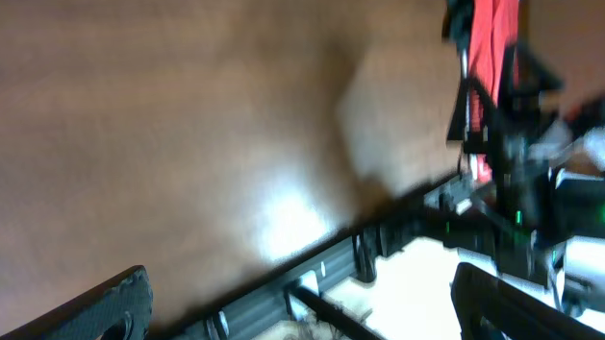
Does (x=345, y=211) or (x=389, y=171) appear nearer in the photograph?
(x=345, y=211)

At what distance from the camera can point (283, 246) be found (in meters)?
0.414

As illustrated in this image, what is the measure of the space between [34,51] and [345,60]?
13.65 inches

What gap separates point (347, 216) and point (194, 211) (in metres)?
0.231

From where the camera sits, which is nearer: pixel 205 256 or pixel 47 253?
pixel 47 253

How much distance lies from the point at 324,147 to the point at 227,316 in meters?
0.248

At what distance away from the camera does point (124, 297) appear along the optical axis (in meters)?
0.082

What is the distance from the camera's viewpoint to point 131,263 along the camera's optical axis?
0.313 m

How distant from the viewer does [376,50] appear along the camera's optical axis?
1.574 feet

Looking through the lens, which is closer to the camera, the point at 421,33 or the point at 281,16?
the point at 281,16

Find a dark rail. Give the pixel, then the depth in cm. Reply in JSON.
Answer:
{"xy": [257, 308], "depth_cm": 39.3}

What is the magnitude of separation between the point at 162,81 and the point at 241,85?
0.086m

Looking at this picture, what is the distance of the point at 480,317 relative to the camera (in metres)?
0.081

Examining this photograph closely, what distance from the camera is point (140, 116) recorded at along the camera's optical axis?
1.002 ft

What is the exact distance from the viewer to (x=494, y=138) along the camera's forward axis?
1.022 ft

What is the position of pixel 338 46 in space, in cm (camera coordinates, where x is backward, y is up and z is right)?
(-43.7, 17.3, 5.0)

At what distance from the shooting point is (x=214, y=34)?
1.111 feet

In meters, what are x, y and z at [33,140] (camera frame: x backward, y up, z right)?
(-0.261, 0.025, -0.226)
